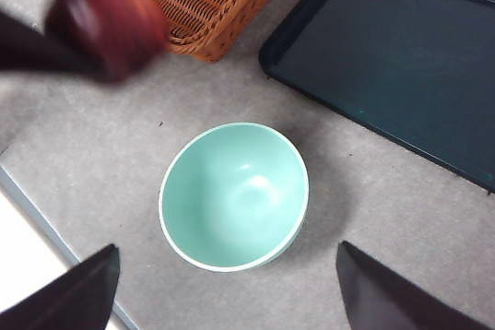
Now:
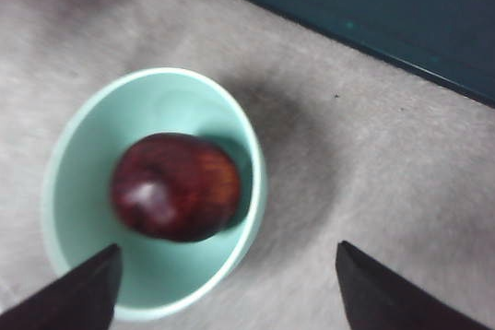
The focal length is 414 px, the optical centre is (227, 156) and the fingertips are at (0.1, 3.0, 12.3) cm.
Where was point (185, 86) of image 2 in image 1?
[258, 134]
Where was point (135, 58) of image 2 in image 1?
[209, 117]
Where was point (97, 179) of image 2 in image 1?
[184, 192]
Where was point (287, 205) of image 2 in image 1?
[314, 221]
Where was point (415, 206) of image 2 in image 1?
[398, 226]
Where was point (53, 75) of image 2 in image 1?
[145, 123]
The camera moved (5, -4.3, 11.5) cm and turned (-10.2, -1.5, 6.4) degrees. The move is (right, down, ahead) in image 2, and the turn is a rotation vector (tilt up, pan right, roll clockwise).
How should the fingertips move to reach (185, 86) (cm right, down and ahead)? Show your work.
In image 1: (258, 134)
Lens distortion: small
With the camera's turn undone = (258, 134) rotated by (10.2, 1.5, -6.4) degrees = (263, 55)
Parallax in x = 263 - 185 = 78 px
Pixels from centre = 263 - 227 = 36 px
Depth = (focal length · move right - pixels from centre · move ahead) / parallax = (414 · 5 - 36 · 11.5) / 78 = (2070 - 414) / 78 = 1656 / 78 = 21.2 cm
Right of the camera = (x - centre x) · depth / focal length = (185 - 227) · 21.2 / 414 = -2.2 cm
Down from the camera = (y - centre y) · depth / focal length = (86 - 156) · 21.2 / 414 = -3.6 cm
From the fingertips = (right, down, depth) - fingertips = (-2.2, -3.6, 21.2) - (0.1, 3.0, 12.3) = (-2.3, -6.6, 8.9) cm
Between the fingers? no
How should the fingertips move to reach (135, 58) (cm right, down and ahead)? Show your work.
In image 1: (209, 117)
Lens distortion: small
With the camera's turn undone = (209, 117) rotated by (10.2, 1.5, -6.4) degrees = (211, 43)
Parallax in x = 211 - 135 = 76 px
Pixels from centre = 211 - 227 = -16 px
Depth = (focal length · move right - pixels from centre · move ahead) / parallax = (414 · 5 - (-16) · 11.5) / 76 = (2070 - (-184)) / 76 = 2254 / 76 = 29.7 cm
Right of the camera = (x - centre x) · depth / focal length = (135 - 227) · 29.7 / 414 = -6.6 cm
Down from the camera = (y - centre y) · depth / focal length = (58 - 156) · 29.7 / 414 = -7.0 cm
From the fingertips = (right, down, depth) - fingertips = (-6.6, -7.0, 29.7) - (0.1, 3.0, 12.3) = (-6.7, -10.0, 17.4) cm
Between the fingers? no
